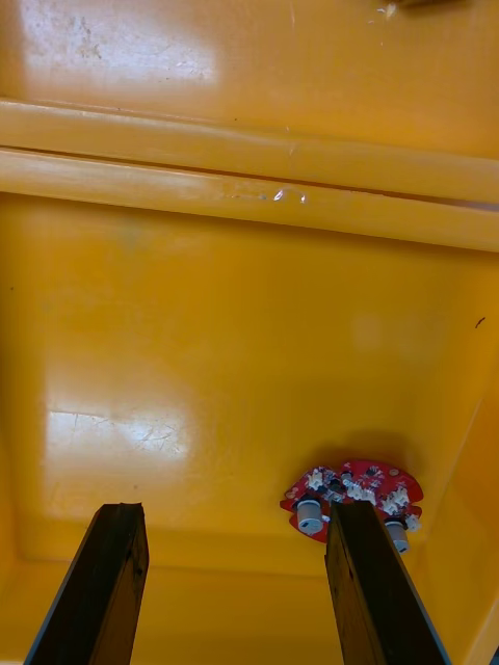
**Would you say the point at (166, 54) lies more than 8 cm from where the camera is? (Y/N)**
Y

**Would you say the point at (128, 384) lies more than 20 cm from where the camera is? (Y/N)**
Y

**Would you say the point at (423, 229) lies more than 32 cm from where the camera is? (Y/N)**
N

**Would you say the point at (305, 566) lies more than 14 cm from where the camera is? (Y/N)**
Y

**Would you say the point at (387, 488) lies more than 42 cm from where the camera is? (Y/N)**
N

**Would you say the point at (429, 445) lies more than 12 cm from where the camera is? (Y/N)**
Y

